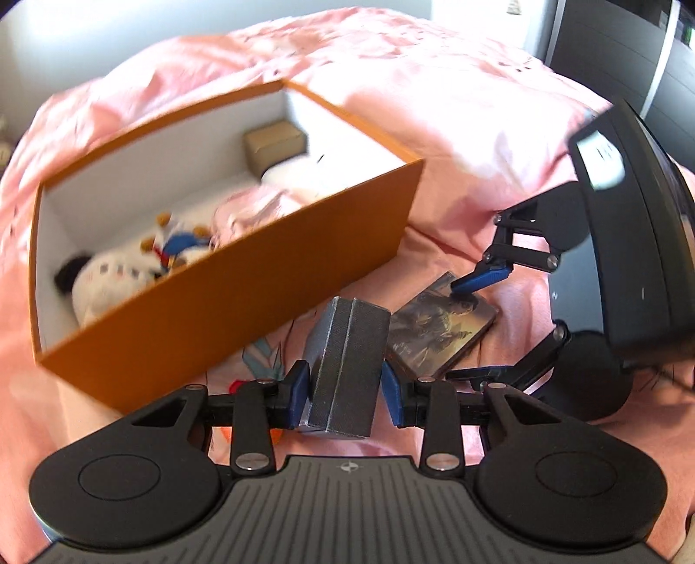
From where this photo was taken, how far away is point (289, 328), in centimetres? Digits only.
26.3

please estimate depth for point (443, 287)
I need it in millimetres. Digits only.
258

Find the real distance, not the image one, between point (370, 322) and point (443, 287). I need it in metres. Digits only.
0.115

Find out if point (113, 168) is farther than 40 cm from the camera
No.

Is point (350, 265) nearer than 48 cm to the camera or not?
Yes.

